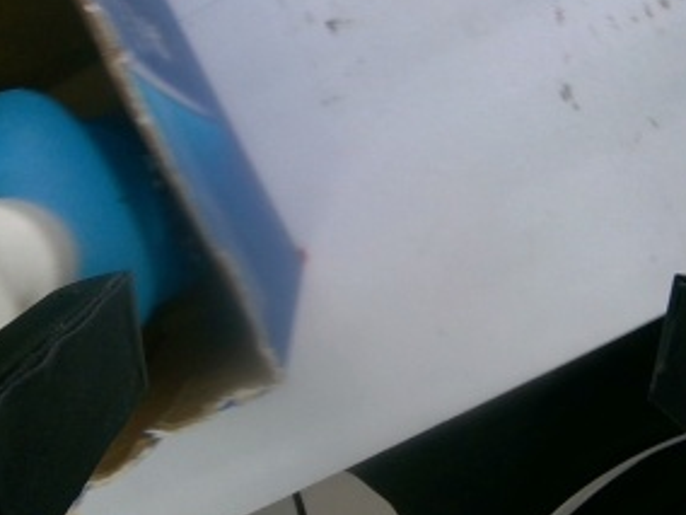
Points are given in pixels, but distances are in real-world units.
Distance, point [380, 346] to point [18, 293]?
0.245 m
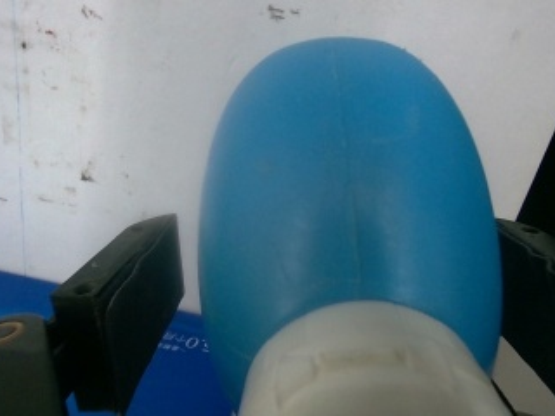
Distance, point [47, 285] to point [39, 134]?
0.098 m
